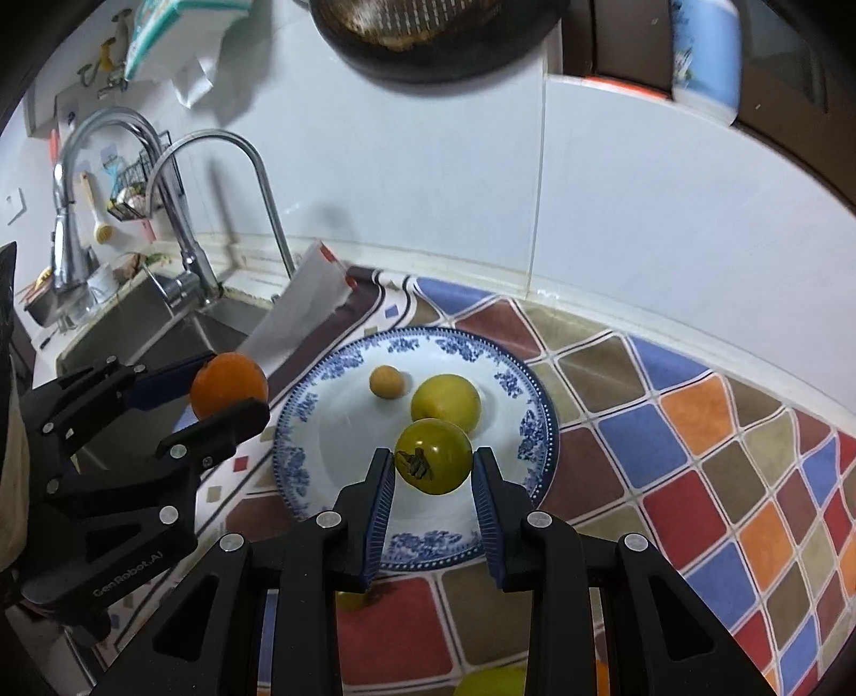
(1) Imagine looking back at the camera from the far side of the scene. Would the yellow-green fruit at (x=445, y=403) be on your right or left compared to the orange at (x=229, y=385)?
(A) left (B) right
Solution: A
(2) If I crop a thin strip at a time from the left side, which of the orange at (x=229, y=385) or the small round orange-yellow fruit at (x=387, y=381) stays in the picture longer?
(A) the small round orange-yellow fruit (B) the orange
Solution: A
(3) A list sorted from nearest to farthest from the camera puts the orange at (x=229, y=385) before the small round orange-yellow fruit at (x=387, y=381). Is that order correct or wrong?
(A) wrong (B) correct
Solution: B
